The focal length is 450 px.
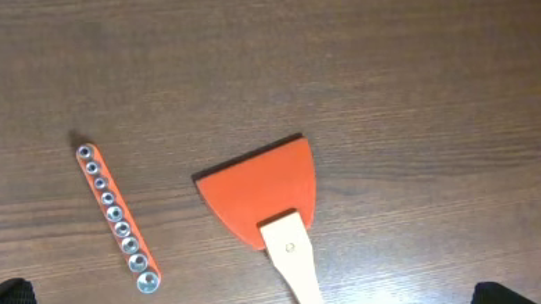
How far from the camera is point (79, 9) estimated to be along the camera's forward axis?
34.8 cm

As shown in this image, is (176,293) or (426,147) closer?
(176,293)

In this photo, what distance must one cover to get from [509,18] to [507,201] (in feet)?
0.571

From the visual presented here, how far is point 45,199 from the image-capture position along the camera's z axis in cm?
33.6

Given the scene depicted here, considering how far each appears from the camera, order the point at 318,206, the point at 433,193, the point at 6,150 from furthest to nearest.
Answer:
1. the point at 433,193
2. the point at 318,206
3. the point at 6,150

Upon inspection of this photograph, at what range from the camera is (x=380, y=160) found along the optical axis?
1.309 feet

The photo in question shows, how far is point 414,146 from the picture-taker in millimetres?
407

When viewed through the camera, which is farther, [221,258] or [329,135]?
[329,135]

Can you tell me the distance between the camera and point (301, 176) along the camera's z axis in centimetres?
37.6

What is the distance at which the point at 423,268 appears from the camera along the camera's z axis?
40.3 cm

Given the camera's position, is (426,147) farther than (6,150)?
Yes

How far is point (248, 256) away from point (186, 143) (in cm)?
10.5

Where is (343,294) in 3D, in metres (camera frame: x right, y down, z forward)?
(0.061, 0.120, 0.386)

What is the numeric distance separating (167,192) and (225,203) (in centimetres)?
4.7

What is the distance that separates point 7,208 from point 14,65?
110mm

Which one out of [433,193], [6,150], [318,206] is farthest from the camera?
[433,193]

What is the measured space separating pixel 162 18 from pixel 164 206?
0.152 metres

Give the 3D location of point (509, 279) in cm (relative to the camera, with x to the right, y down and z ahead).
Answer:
(21.7, 11.6, 42.2)

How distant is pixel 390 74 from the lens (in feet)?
1.329

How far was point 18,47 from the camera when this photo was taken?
33.7 centimetres

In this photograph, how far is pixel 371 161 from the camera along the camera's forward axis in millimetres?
397

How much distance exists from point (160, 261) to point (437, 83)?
288 millimetres

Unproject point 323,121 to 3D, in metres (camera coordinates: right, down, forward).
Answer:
(0.045, -0.026, 0.389)
